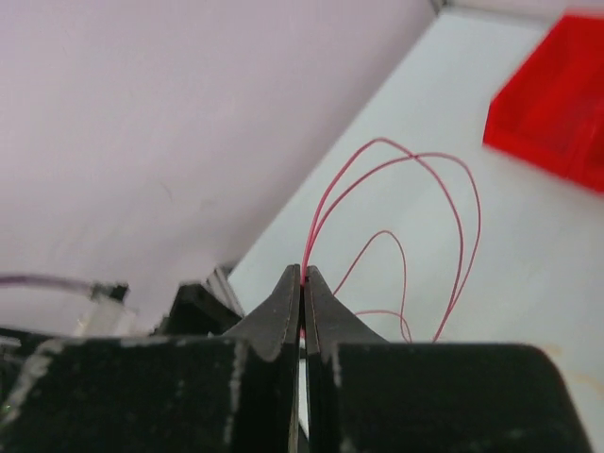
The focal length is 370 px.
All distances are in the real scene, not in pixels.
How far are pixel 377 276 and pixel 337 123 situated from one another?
1.221 ft

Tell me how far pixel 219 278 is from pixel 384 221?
1.342ft

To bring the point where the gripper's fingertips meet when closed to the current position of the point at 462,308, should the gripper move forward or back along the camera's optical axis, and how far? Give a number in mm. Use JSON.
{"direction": "forward", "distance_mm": 332}

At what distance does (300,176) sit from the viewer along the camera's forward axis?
2.704 feet

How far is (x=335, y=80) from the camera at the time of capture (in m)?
0.735

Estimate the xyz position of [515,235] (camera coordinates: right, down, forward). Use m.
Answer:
(0.271, 0.008, 0.474)

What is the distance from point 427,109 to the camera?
25.31 inches

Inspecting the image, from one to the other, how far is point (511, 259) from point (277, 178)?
0.485m

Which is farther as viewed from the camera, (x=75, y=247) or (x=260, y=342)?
(x=75, y=247)

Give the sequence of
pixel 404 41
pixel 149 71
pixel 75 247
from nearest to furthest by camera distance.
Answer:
pixel 149 71 < pixel 75 247 < pixel 404 41

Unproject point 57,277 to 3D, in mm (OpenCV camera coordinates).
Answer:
(-466, 92, 682)

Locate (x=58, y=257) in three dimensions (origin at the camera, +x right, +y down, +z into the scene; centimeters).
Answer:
(-45.0, 5.1, 66.2)

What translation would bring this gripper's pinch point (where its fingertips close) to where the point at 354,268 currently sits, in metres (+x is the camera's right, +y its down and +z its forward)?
(0.081, 0.049, 0.466)

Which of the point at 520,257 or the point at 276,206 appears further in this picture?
the point at 276,206

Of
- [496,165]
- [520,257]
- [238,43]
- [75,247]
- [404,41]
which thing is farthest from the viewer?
[404,41]

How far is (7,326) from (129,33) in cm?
56.5

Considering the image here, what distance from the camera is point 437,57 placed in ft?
2.215

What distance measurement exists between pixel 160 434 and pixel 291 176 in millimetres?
795

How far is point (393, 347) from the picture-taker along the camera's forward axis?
3.4cm

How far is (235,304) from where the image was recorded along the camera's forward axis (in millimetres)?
768

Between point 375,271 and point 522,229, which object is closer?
point 522,229

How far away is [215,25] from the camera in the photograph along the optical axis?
0.580 m

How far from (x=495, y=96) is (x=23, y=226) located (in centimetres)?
74.7

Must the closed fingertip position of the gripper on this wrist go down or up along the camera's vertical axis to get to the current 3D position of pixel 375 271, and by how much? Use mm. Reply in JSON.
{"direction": "down", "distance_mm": 51}

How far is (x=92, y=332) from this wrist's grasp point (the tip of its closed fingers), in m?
0.148

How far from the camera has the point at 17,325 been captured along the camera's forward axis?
702mm

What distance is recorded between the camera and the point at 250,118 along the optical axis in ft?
2.275
